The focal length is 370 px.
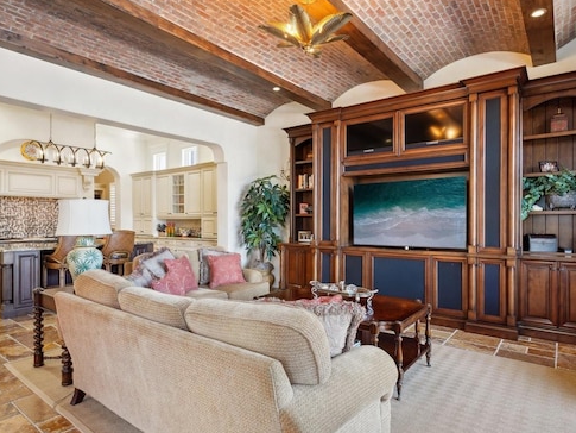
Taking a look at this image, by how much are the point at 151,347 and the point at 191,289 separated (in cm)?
240

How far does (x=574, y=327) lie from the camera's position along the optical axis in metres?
4.00

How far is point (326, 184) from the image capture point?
5.56 metres

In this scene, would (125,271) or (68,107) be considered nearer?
(68,107)

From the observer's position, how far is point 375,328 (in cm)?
260

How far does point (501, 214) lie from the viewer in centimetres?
425

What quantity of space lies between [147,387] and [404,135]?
14.0ft

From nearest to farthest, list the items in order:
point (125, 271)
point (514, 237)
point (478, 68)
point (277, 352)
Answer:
1. point (277, 352)
2. point (514, 237)
3. point (478, 68)
4. point (125, 271)

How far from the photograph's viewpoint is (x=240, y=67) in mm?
4464

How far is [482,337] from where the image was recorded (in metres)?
4.21

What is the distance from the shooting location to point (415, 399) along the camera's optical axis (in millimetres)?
2685

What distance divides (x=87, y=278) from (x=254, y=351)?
4.88ft

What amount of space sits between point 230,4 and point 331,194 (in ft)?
9.29

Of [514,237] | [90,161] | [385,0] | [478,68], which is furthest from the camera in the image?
[90,161]

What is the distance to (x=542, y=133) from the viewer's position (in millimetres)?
4454

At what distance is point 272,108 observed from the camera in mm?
6759

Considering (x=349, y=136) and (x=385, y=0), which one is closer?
(x=385, y=0)

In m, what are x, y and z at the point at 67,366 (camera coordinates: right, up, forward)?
(-1.67, -1.14, 2.76)

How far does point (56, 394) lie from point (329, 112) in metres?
4.59

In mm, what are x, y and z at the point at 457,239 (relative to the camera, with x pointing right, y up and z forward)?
(2086, -286, 4688)

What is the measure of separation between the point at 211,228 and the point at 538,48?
19.7ft

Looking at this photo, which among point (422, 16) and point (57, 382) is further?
point (422, 16)

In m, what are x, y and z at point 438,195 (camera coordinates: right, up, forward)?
(1.91, 0.26, 4.84)
